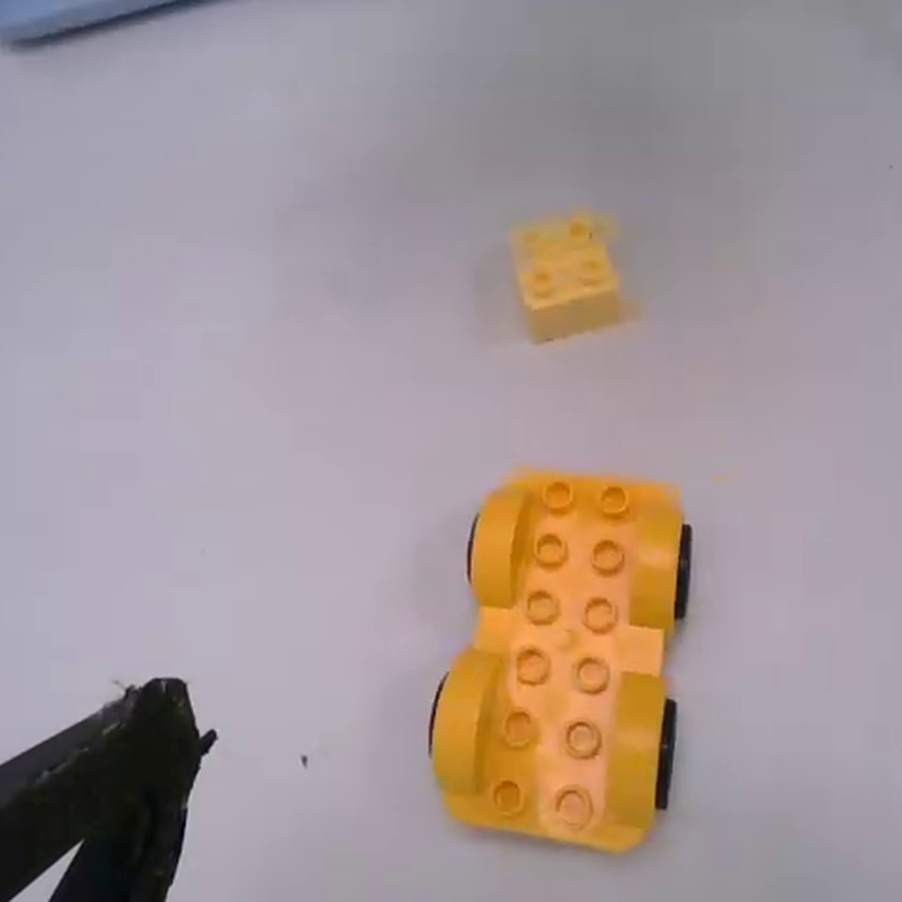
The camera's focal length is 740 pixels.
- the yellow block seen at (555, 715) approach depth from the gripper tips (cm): 6.9
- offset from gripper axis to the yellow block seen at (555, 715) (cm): right by 0.1, down by 6.9
